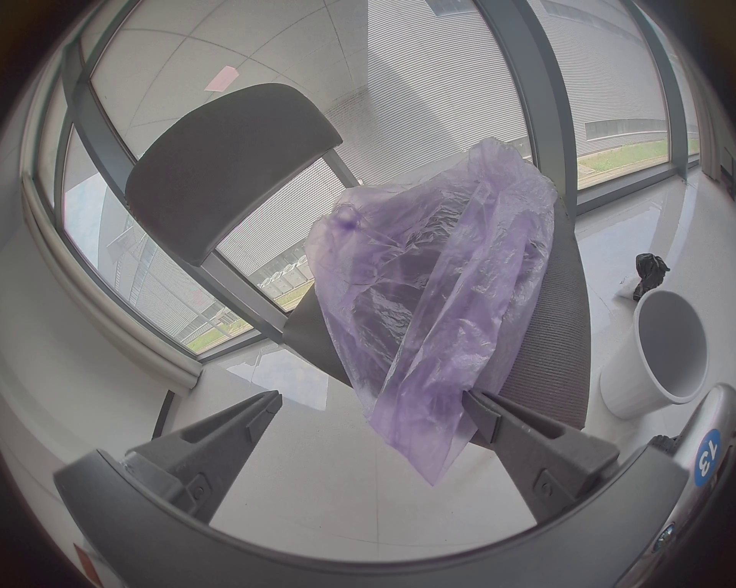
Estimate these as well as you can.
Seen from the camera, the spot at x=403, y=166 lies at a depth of 24.1 inches.
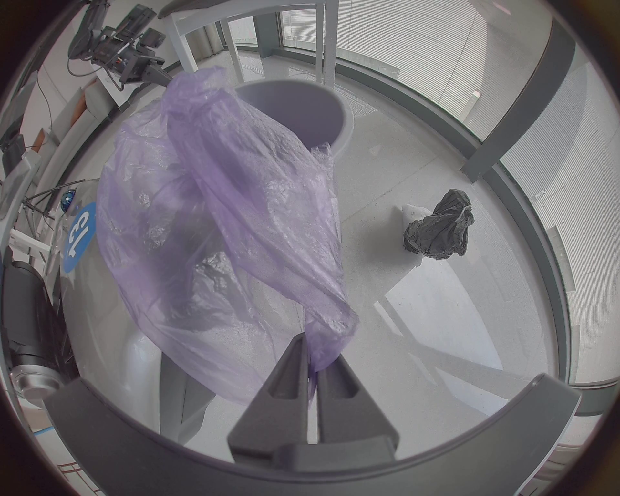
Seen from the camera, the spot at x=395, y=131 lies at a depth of 17.4 inches.
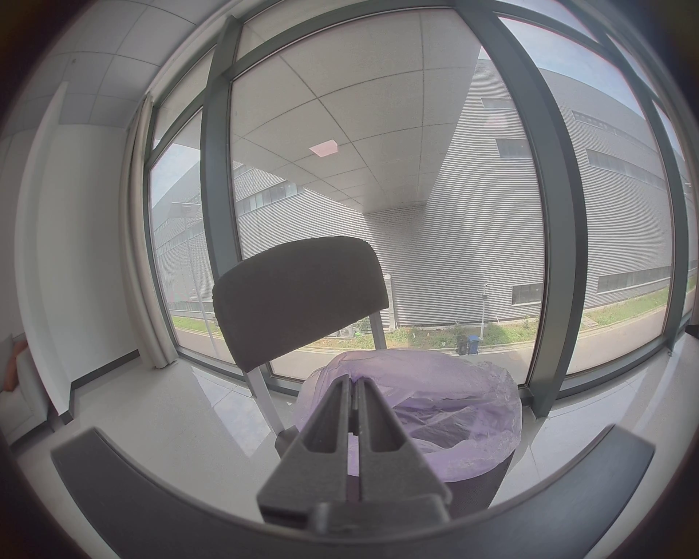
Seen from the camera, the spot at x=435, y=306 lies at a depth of 27.8 inches.
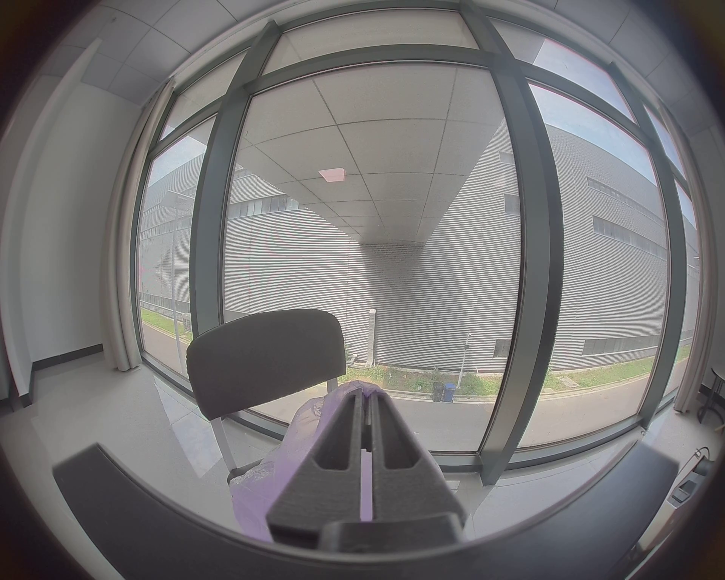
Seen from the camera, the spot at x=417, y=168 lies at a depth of 24.0 inches.
